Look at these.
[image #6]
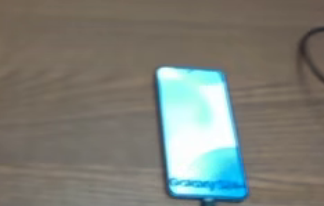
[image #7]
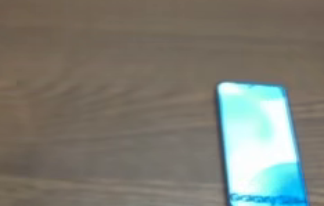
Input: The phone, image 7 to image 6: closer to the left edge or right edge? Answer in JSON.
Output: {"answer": "left edge"}
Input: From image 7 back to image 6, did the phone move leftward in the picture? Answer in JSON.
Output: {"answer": "yes"}
